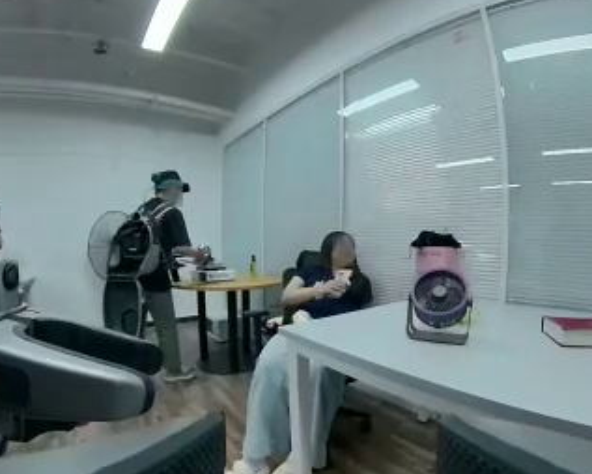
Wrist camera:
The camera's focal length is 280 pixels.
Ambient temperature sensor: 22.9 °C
How far does the camera sit from the point at column 118, row 88, in m? Number only. 3.04
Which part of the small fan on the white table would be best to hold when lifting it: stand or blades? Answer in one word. Stand
How much more remote from the camera is the point at column 193, row 368 than the point at column 542, row 159, in m? Number only. 1.20
I need to know: is the fan at column 441, row 303 over 1.2 metres from the camera? (Y/N) N
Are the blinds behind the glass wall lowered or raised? The blinds are lowered.
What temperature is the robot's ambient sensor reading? The ambient temperature sensor reads 22.9 °C.
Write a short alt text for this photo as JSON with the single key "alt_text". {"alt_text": "An office with one person seated near a white table and another standing at a round wooden table."}
How far off is the point at column 281, row 435 from whoever took this picture, in m? Number only. 1.04
